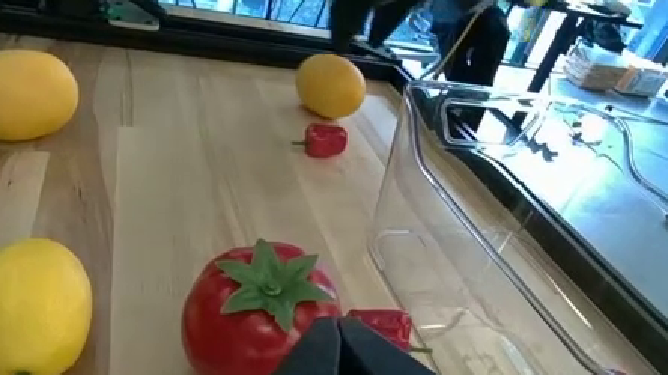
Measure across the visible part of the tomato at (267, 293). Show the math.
Real span ≈ 6.6 cm
Endpoints: (192, 365), (309, 255)
Span in pixels = √((309 - 192)² + (365 - 255)²) = 161 px
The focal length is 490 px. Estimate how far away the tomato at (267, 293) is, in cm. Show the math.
Distance = focal length · real span / span in pixels = 490 · 6.6 / 161 = 20.1 cm
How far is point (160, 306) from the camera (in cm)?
25.6
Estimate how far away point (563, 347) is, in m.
0.30
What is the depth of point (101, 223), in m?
0.29
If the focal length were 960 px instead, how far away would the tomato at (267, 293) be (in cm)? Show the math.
Distance = focal length · real span / span in pixels = 960 · 6.6 / 161 = 39.4 cm
